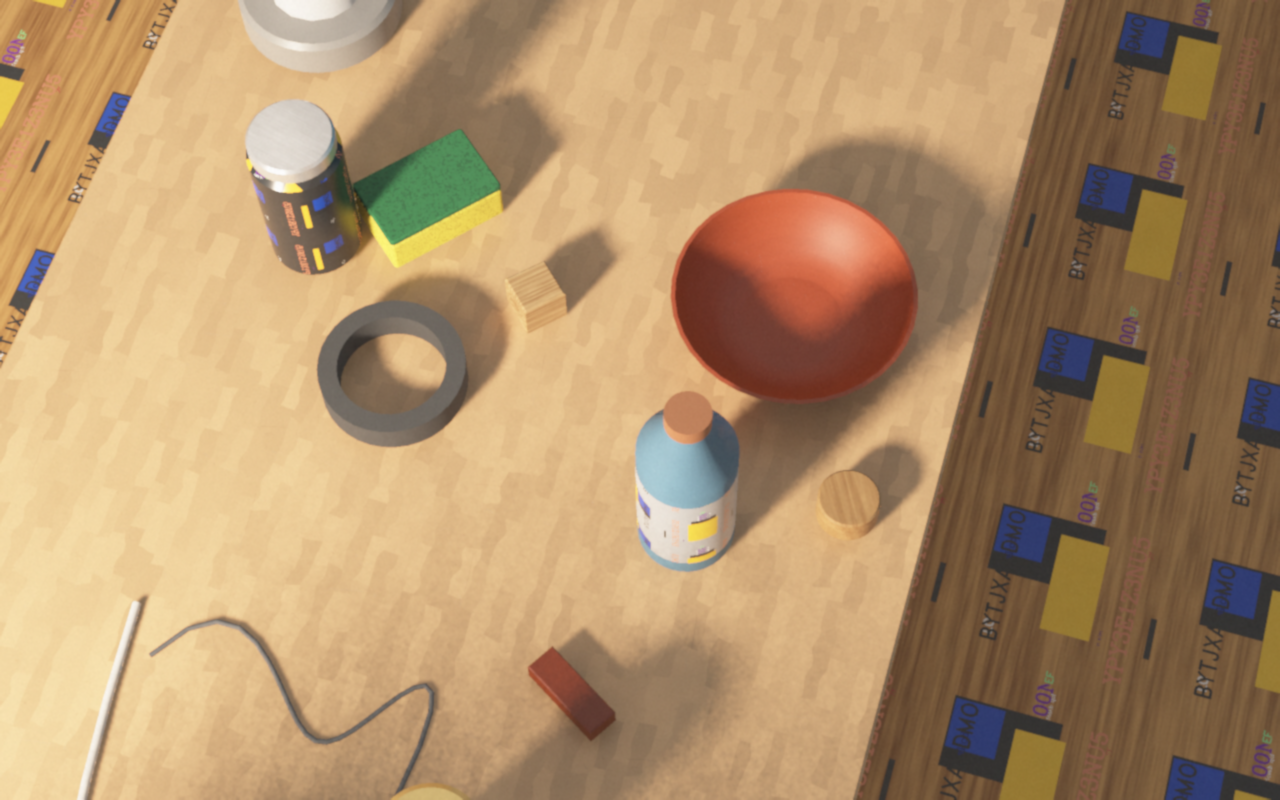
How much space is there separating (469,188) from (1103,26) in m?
1.086

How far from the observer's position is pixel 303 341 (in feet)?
5.233

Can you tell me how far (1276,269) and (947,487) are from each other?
43.0 cm

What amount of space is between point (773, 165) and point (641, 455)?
1.103 feet

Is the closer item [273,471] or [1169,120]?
[273,471]

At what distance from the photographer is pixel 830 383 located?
5.113 feet

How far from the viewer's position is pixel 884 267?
5.200 ft

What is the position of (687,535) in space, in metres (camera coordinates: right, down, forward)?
(0.031, 0.088, 1.457)

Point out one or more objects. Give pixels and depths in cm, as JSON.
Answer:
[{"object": "bowl", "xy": [794, 296], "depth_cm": 160.3}]

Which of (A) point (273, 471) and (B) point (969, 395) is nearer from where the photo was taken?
(A) point (273, 471)

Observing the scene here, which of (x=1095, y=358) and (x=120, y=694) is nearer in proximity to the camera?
(x=120, y=694)

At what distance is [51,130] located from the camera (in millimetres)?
2409

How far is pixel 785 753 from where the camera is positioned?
145.3cm

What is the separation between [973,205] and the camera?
164.0 cm

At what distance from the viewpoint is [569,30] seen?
67.53 inches

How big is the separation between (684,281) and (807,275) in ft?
0.316

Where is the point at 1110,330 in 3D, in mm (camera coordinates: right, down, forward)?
(478, -71, 2284)

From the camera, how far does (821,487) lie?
1512 mm
